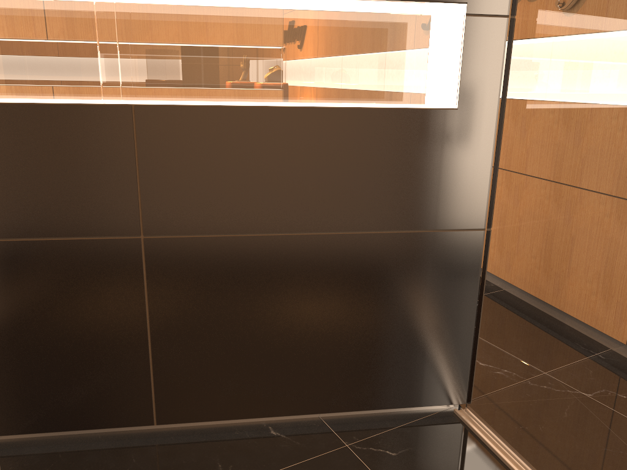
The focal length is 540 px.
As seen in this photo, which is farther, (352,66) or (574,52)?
(352,66)

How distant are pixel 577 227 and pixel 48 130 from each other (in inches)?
76.7

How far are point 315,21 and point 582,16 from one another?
929 millimetres

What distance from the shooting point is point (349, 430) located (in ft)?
8.22

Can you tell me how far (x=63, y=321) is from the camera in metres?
2.23

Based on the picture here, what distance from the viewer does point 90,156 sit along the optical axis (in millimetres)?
2072

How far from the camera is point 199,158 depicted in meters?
2.13

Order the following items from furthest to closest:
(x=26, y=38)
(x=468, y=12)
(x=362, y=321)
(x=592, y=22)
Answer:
(x=362, y=321) → (x=468, y=12) → (x=26, y=38) → (x=592, y=22)

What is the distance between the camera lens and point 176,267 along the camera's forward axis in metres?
2.24

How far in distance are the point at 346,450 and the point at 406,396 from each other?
0.40 meters

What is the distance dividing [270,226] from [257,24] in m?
0.78

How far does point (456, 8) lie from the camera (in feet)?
6.96

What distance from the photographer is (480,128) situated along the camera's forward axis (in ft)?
7.43

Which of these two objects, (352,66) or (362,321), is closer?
(352,66)

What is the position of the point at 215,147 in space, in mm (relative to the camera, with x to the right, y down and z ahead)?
(-385, -342, 2130)

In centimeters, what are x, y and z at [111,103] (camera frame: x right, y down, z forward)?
(-76, -49, 203)

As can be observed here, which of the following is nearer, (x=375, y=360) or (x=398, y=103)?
(x=398, y=103)

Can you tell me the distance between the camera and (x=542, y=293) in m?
2.08

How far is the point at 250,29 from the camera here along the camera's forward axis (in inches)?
80.1

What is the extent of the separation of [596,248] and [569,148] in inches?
14.2

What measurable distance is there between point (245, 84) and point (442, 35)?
0.80 meters

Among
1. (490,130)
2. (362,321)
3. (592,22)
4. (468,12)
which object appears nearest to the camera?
(592,22)

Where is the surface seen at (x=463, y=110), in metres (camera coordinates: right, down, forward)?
(0.62, -0.51, 2.23)
